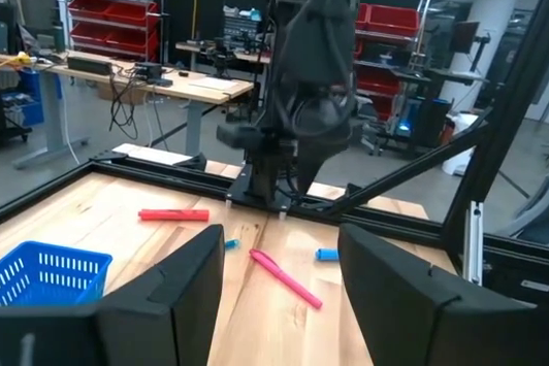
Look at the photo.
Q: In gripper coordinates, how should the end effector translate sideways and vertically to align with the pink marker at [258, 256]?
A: left by 0.4 cm, down by 22.7 cm
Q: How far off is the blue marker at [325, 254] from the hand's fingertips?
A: 44.9 cm
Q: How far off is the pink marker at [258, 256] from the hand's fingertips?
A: 41.8 cm
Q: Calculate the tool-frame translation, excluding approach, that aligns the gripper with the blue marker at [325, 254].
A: right by 10.4 cm, down by 23.4 cm
